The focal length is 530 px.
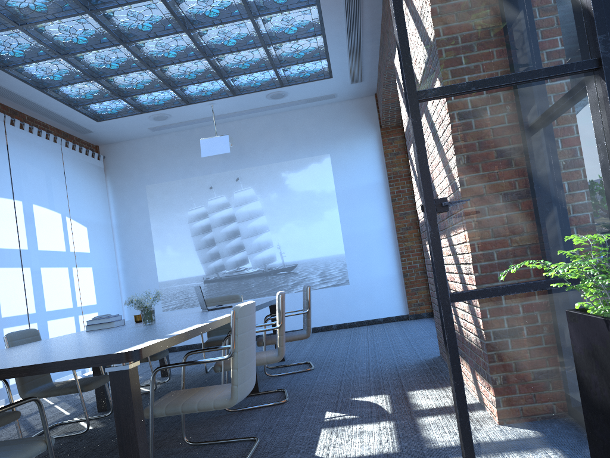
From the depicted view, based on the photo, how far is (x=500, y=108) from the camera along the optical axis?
7.01 ft

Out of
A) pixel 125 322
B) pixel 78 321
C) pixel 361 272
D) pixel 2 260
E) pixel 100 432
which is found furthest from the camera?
pixel 361 272

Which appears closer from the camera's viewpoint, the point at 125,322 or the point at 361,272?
the point at 125,322

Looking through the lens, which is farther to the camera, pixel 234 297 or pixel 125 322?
pixel 234 297

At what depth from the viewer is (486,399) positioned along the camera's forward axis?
211cm

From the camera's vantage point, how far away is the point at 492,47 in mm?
2146

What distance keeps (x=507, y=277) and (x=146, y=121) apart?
26.4ft

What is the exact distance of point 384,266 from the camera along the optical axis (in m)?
9.25

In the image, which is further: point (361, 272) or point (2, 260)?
point (361, 272)

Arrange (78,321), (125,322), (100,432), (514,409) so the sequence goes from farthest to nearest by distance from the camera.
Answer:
(78,321)
(125,322)
(100,432)
(514,409)

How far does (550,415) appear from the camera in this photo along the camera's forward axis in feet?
6.82

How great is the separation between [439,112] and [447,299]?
76cm

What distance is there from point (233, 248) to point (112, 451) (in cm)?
601

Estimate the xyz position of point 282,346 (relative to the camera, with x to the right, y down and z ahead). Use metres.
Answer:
(-0.19, 0.81, 4.43)

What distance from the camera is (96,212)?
9271 mm

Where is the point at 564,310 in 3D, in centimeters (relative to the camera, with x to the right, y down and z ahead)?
(103, 24, 209)

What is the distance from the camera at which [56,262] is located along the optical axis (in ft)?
25.8

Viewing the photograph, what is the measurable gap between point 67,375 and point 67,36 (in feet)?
15.2

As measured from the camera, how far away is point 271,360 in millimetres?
4416

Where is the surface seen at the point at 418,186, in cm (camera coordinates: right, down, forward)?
(111, -62, 515)

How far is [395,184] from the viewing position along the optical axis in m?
9.17

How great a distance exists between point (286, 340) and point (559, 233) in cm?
397

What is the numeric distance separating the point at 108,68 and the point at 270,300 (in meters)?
3.69
